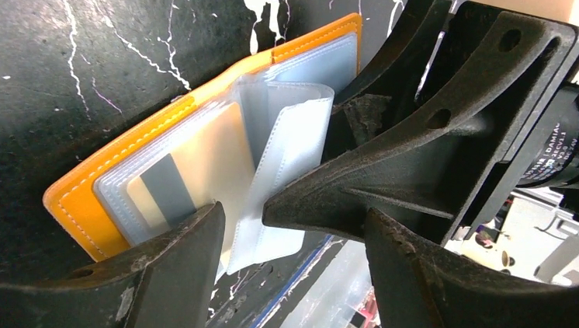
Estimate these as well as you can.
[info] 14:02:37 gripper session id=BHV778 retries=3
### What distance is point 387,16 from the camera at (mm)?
roughly 239 millimeters

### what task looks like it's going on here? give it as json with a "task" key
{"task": "handling the clear plastic sleeves of a card holder with a gripper"}

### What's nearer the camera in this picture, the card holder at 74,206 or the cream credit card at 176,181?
the card holder

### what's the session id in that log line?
the session id is BHV778.

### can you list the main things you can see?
there's an orange-edged card holder with clear plastic sleeves, a cream card with a dark stripe, a black gripper, a dark marbled surface and some blurry clutter in the corner.

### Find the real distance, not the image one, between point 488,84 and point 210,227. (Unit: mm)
roughly 108 millimeters

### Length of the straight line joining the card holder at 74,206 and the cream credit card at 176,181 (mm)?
roughly 34 millimeters

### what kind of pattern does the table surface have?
it's dark with white marble-like veins running across it.

